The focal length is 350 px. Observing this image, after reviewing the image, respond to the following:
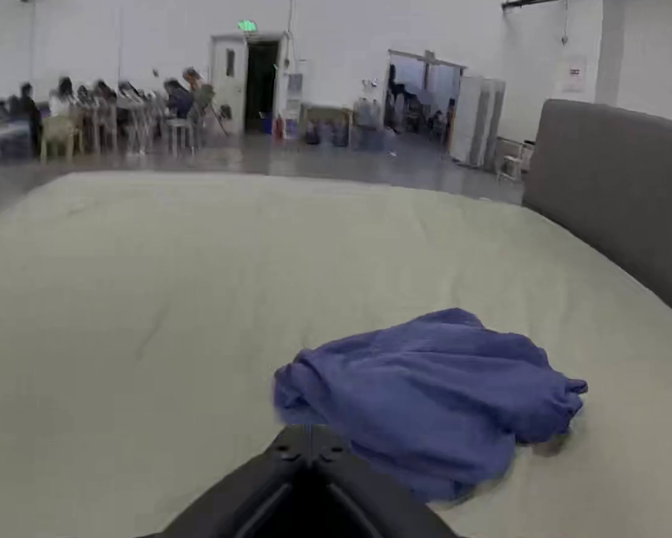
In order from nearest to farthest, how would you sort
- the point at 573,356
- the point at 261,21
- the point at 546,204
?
the point at 573,356 → the point at 546,204 → the point at 261,21

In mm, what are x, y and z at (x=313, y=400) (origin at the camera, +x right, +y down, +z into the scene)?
(-19, 119, 300)

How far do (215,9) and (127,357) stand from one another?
7.669 m

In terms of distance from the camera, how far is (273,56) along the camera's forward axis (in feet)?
20.320

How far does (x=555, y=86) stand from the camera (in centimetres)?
679.8

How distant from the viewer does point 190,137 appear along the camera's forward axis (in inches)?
186.54

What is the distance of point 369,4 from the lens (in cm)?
579.1

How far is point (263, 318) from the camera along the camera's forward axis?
0.461m

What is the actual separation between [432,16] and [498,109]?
2.445m

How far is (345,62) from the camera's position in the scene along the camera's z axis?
635.3 cm

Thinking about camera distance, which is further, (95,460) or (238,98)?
(238,98)

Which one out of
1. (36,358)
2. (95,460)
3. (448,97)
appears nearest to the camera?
(95,460)

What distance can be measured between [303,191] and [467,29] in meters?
7.700

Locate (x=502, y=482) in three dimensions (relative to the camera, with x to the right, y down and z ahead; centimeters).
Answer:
(16.6, 20.6, 27.6)

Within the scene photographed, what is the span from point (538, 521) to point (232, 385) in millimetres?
342

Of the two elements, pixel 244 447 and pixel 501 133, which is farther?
pixel 501 133

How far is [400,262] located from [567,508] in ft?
1.677

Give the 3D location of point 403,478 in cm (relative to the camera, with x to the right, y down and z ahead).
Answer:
(6.0, 17.6, 25.8)

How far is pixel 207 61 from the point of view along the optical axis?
5.971 metres

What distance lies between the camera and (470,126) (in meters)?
6.436

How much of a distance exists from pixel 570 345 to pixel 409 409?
0.399 meters

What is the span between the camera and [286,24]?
5.843 meters

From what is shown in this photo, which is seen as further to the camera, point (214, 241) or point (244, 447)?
point (214, 241)
